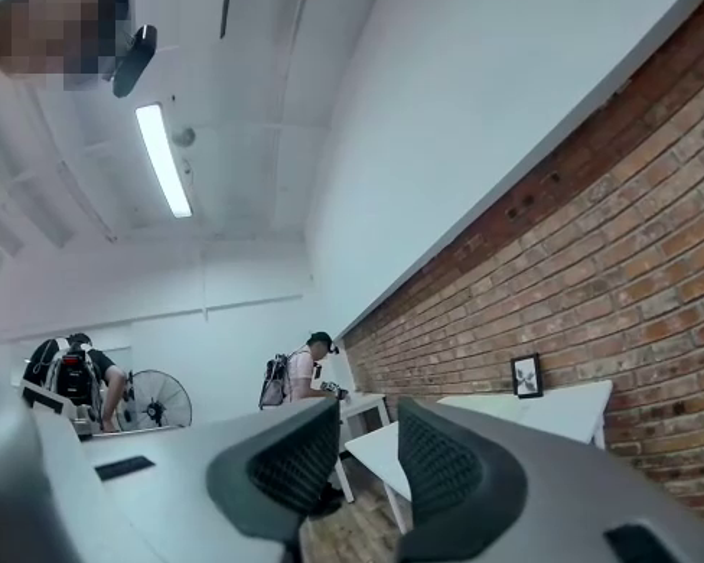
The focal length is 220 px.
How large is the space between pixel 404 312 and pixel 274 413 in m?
1.319

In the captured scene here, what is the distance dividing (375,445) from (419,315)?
2.410 ft

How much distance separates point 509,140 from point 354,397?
7.005ft

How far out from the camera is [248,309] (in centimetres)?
262.0

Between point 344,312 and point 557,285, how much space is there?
5.462ft

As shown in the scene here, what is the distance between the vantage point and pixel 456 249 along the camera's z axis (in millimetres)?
914

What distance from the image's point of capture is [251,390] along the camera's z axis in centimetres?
222.0

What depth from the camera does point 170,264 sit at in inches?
99.32

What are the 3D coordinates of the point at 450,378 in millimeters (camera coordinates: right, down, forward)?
(505, 501, 995)

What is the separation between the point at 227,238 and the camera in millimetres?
2925

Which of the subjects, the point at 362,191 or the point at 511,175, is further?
the point at 362,191

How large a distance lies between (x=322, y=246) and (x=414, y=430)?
7.821ft

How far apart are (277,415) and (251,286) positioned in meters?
2.960

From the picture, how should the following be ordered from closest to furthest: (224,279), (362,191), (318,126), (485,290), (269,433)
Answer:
1. (269,433)
2. (485,290)
3. (362,191)
4. (318,126)
5. (224,279)

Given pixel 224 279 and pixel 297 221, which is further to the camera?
pixel 297 221

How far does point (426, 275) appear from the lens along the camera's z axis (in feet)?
3.688

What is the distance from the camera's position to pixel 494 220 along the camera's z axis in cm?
72.2

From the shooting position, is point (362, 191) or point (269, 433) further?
point (362, 191)

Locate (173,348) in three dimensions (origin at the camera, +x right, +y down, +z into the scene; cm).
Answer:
(-211.5, 75.5, 214.4)

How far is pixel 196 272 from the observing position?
2.604 metres

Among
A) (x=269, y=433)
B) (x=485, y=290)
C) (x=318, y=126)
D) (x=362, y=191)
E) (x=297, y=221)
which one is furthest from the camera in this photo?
(x=297, y=221)

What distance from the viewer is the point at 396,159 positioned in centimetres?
101.2

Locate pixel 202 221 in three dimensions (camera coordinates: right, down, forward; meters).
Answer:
(-1.945, -0.791, 2.546)
